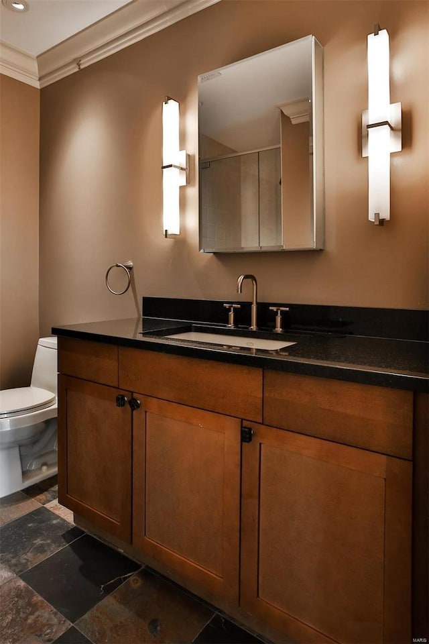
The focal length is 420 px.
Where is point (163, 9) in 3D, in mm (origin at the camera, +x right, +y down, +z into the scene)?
(-244, -1507, 2006)

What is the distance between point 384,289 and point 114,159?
1.64 m

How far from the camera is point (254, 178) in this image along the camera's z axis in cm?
173

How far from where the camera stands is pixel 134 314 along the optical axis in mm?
2266

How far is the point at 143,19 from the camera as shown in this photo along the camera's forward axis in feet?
6.90

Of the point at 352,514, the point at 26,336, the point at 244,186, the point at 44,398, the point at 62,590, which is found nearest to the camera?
the point at 352,514

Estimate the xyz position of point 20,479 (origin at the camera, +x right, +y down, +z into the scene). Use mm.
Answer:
(-1015, 822, 2172)

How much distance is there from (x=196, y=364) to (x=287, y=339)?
394 mm

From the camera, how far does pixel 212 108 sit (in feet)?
6.03

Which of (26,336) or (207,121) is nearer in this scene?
(207,121)

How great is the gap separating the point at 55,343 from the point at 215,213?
1.23 metres

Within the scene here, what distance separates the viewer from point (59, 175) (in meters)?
2.66

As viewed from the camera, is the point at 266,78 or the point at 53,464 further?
the point at 53,464

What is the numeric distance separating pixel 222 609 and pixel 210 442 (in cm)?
59

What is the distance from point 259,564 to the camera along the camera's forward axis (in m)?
1.18

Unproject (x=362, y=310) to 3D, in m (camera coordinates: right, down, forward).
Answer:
(0.54, -0.04, 1.51)

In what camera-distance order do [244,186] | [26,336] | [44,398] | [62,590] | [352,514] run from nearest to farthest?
[352,514] < [62,590] < [244,186] < [44,398] < [26,336]

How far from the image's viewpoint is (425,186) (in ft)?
4.51

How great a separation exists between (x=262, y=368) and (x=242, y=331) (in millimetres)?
541

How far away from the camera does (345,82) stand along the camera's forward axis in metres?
1.52

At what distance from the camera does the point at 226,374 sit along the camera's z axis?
4.00ft

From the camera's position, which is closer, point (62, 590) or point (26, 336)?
point (62, 590)

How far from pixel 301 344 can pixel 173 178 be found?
109cm
